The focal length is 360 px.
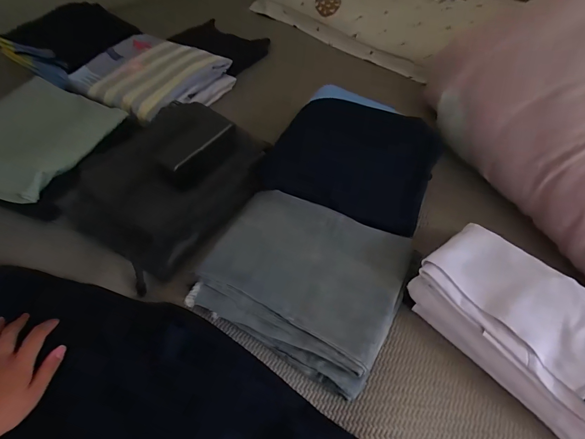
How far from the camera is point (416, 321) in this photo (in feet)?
1.57

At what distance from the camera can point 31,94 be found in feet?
1.97

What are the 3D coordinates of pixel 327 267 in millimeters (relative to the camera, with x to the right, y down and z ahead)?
(47, 65, 484)

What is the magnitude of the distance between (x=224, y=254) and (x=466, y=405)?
13.89 inches

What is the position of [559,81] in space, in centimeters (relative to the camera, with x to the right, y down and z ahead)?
(37.4, -19.2, 49.8)

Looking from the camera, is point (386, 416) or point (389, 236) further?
point (389, 236)

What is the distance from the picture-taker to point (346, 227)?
1.688 feet

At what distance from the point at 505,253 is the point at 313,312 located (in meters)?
0.24

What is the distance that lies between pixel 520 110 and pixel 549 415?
0.40m

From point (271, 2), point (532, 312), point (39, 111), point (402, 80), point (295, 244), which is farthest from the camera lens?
point (271, 2)

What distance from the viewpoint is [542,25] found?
551 mm

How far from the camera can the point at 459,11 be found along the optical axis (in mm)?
874

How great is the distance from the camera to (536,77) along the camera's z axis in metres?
0.51

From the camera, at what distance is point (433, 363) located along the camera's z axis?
1.467 feet

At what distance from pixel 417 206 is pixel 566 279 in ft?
0.66

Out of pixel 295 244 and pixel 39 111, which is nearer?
pixel 295 244

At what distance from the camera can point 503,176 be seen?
0.56 meters

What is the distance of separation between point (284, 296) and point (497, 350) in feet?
0.82

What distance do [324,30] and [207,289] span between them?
0.83 metres

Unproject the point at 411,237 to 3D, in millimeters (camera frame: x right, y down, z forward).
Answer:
(178, 27, 532)

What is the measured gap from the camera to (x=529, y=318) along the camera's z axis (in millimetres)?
392

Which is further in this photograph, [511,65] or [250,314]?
[511,65]

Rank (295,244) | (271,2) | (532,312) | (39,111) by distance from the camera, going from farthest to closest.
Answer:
(271,2), (39,111), (295,244), (532,312)
